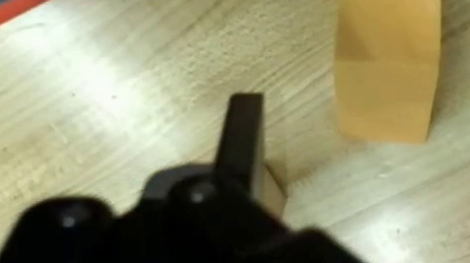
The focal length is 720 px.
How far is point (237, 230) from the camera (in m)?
0.105
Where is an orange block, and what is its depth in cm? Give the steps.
Position in the image: (387, 21)
Endpoints: (336, 21), (442, 24)
Size in the image = √((442 − 336)² + (24 − 21)²) = 106 px
Actual size ≈ 3.8 cm
Distance from the camera = focal length × actual size ÷ size in the image = 720 × 3.8 ÷ 106 = 25.8 cm
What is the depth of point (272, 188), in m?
0.315
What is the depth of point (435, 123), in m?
0.318
